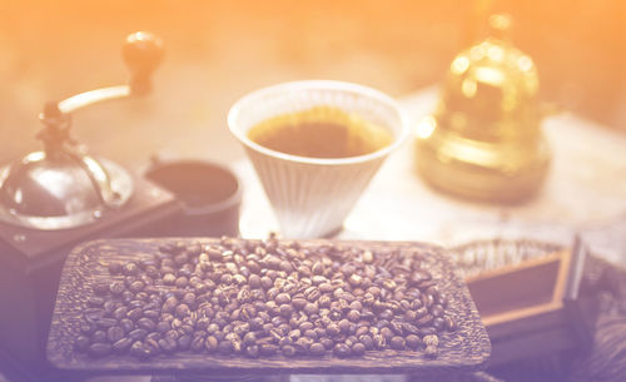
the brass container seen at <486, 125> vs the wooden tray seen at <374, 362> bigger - the wooden tray
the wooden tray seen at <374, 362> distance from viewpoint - 50.5 centimeters
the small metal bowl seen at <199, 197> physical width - 6.3 centimeters
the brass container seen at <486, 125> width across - 9.2 centimeters
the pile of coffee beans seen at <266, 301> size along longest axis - 19.4 centimeters
